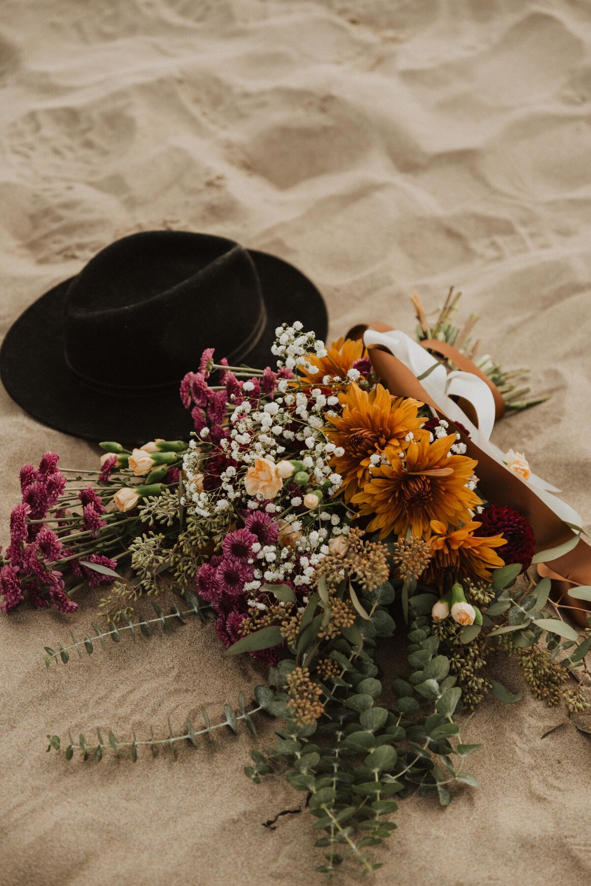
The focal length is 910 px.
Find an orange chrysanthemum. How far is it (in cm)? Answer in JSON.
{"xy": [419, 489], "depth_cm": 69.1}
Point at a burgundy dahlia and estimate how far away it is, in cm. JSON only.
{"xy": [509, 532], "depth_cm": 73.1}
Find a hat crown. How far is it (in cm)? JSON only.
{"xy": [160, 307], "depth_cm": 89.5}
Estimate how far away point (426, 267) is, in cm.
127.4
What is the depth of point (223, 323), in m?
0.945
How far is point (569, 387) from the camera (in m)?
1.062
